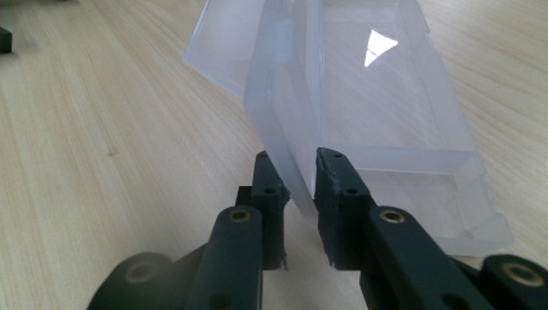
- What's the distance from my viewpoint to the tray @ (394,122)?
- 165 millimeters or so.
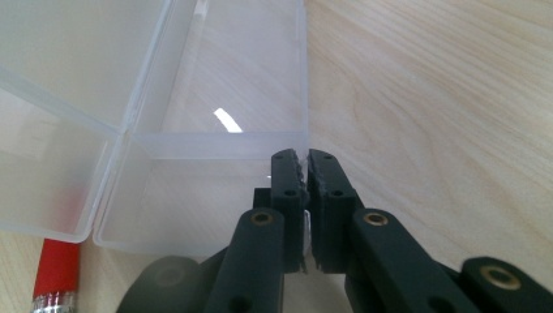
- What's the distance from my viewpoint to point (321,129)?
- 129 millimeters or so.
